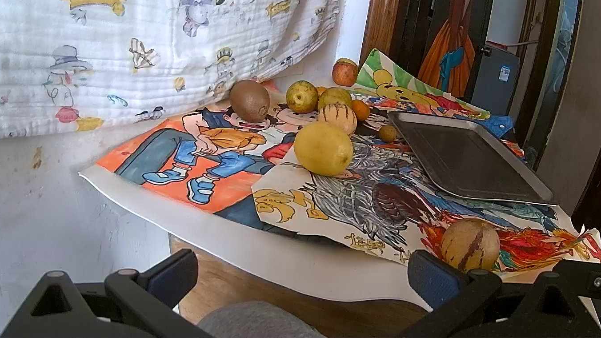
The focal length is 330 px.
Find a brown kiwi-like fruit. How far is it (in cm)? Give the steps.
Location: (249, 97)
Edge pixels: (229, 93), (269, 107)
Span in pixels = √((269 - 229)² + (107 - 93)²) = 42 px
Real span ≈ 5.8 cm
Depth = focal length × real span / span in pixels = 330 × 5.8 / 42 = 45.6 cm
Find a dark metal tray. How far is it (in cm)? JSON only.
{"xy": [459, 155], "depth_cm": 46.7}
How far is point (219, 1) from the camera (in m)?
0.34
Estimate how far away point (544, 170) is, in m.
1.50
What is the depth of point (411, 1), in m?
0.94
